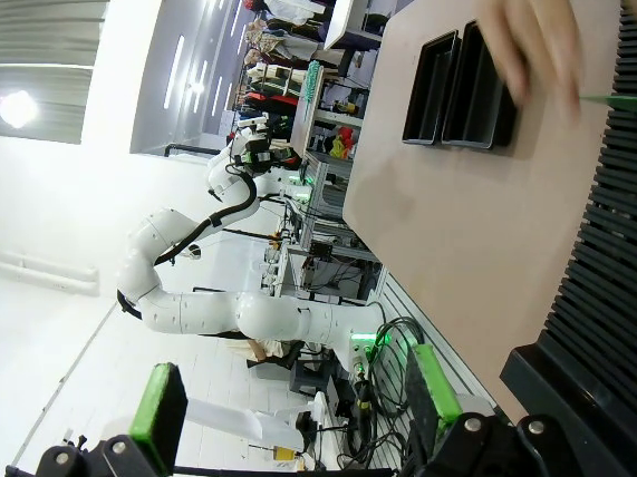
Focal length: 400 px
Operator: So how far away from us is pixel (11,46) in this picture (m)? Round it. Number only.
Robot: 3.27
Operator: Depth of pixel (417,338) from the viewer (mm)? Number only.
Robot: 861
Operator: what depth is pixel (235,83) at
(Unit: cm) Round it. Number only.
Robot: 677
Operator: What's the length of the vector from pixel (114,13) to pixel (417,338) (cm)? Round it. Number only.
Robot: 439
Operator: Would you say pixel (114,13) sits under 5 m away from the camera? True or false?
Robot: True
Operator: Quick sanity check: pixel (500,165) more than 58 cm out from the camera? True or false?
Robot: False
